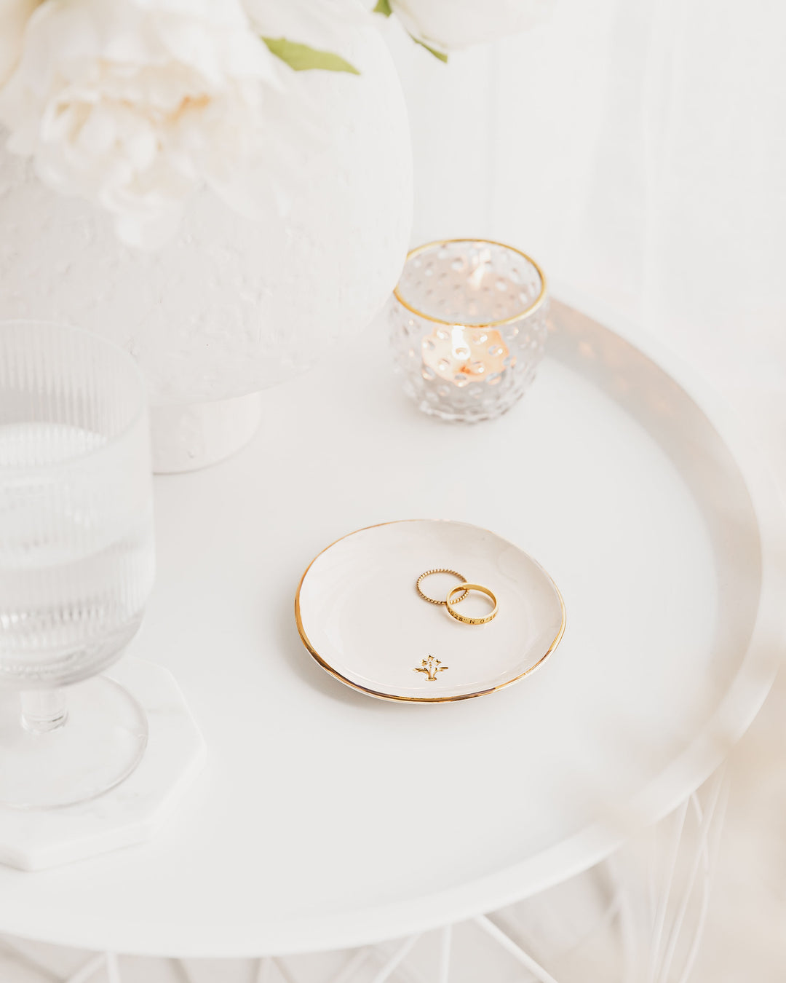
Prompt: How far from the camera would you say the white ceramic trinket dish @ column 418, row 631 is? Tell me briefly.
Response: Somewhere near 0.658 m.

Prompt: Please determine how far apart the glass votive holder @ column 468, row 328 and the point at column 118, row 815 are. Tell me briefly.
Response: Best guess: 0.273 m.

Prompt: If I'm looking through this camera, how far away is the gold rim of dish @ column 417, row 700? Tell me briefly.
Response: Somewhere near 0.622 m.

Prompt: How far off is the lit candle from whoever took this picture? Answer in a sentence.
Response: That's 0.745 m.

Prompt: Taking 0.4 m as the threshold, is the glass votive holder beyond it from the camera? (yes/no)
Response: Yes.

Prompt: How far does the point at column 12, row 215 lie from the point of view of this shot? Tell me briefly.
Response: Depth: 0.591 m.

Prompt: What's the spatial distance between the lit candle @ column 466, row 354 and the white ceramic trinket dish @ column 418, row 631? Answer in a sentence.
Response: It comes to 0.147 m.

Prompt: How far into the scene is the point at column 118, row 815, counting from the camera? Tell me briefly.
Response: Close to 0.577 m.

